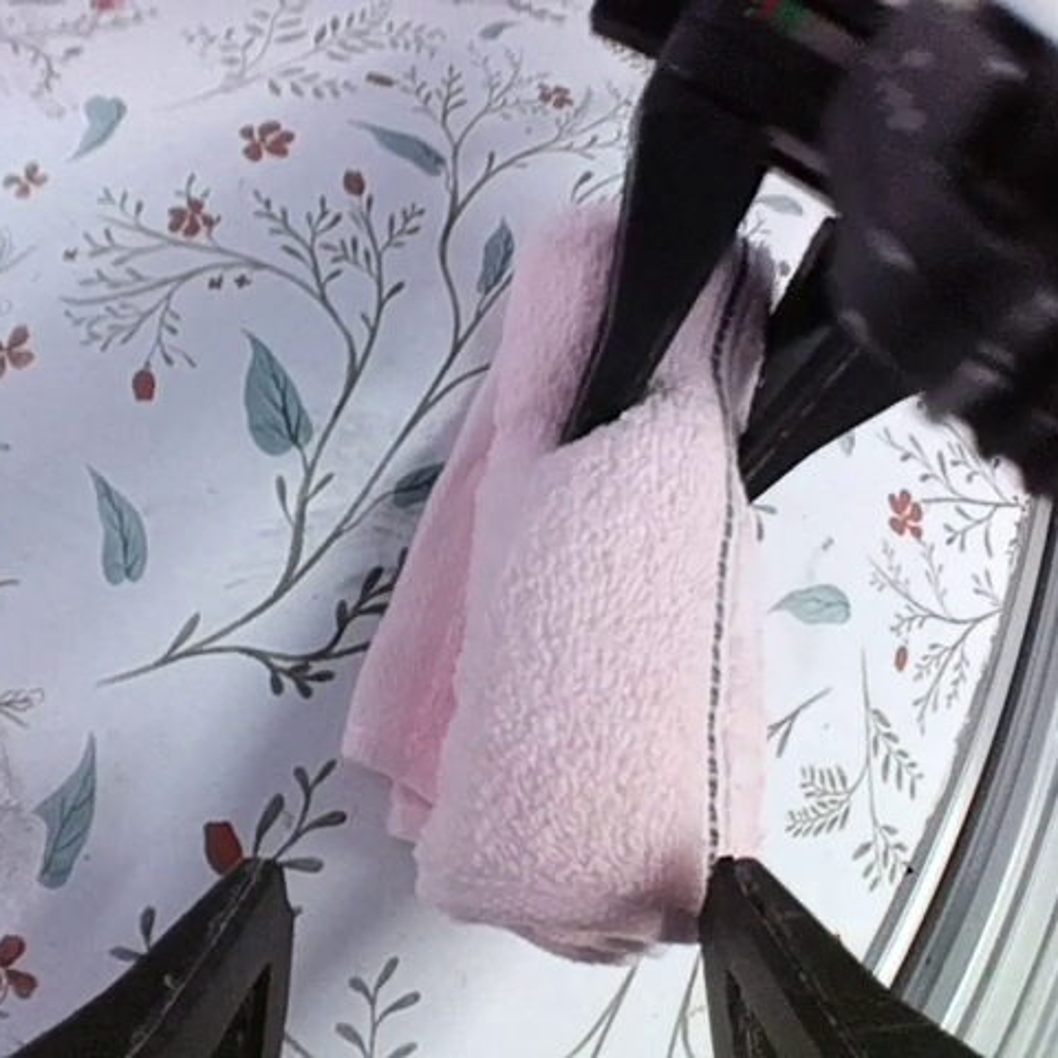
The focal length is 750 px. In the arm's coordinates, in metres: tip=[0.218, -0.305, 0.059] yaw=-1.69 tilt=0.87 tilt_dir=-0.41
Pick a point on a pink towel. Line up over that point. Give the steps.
Pink towel: at (558, 717)
Spot straight below the gripper: (498, 898)
Error right in the image ~ 0.008 m
Error up in the image ~ 0.025 m
Image right, in the arm's axes = (cos(yaw), sin(yaw)) = (cos(-1.69), sin(-1.69)) = (-0.119, -0.993)
Image up, in the arm's axes = (-sin(yaw), cos(yaw)) = (0.993, -0.119)
Move = error right * image right + error up * image up = 0.008 * (-0.119, -0.993) + 0.025 * (0.993, -0.119) = (0.024, -0.011) m
Target = tip + move = (0.218, -0.305) + (0.024, -0.011) = (0.242, -0.316) m
Length of the move = sqrt(0.024**2 + (-0.011)**2) = 0.026 m
Already lined up (within 0.02 m)? 0.026 >= 0.02, so no
